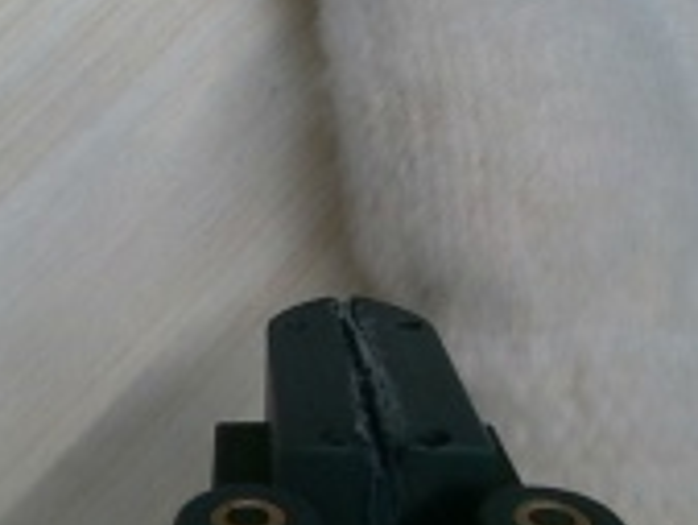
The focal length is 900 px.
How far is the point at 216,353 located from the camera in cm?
12.4

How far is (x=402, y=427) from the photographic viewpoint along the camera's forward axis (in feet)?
0.262

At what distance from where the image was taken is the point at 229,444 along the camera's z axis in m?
0.088

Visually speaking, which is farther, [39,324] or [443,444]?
[39,324]

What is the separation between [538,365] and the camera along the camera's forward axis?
0.113m

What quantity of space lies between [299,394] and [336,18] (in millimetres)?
79

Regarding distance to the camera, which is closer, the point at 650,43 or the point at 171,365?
the point at 171,365

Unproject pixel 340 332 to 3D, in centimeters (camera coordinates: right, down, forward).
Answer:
(-0.1, 0.8, 9.5)

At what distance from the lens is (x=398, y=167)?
134 millimetres

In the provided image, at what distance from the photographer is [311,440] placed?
7.7cm

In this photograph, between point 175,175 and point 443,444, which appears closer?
point 443,444

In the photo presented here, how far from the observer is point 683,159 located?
0.141 metres

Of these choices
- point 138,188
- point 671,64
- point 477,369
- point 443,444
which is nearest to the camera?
point 443,444

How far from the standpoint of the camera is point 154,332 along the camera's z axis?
4.85 inches

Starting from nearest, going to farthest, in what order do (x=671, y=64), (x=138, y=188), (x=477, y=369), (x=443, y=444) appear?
(x=443, y=444), (x=477, y=369), (x=138, y=188), (x=671, y=64)

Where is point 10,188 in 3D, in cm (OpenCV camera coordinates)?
(-4.9, -1.1, 12.6)

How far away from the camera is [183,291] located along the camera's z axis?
0.126 meters

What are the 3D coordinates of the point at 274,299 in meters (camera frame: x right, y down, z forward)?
(-0.011, 0.005, 0.129)

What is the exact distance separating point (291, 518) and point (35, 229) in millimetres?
72

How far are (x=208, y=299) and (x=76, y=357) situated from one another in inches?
0.80

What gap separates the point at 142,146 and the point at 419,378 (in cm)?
6.6
